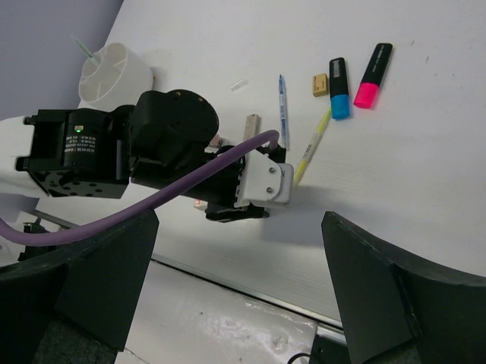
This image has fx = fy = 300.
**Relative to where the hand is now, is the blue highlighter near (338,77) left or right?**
Compared with the jaws, the blue highlighter near (338,77) is off to the right.

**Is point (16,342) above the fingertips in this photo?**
Nope.

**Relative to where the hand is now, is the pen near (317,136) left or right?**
Compared with the jaws, the pen near (317,136) is off to the right.

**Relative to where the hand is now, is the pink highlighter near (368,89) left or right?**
Compared with the jaws, the pink highlighter near (368,89) is off to the right.

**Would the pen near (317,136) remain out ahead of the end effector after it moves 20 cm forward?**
yep

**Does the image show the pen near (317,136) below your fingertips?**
Nope.

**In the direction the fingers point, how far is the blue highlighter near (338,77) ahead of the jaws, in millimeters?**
To be level with the blue highlighter near (338,77), the gripper must still advance 329 mm.

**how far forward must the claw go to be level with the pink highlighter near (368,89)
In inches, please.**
The approach depth from the fingertips to the pink highlighter near (368,89) is about 11.4 in.

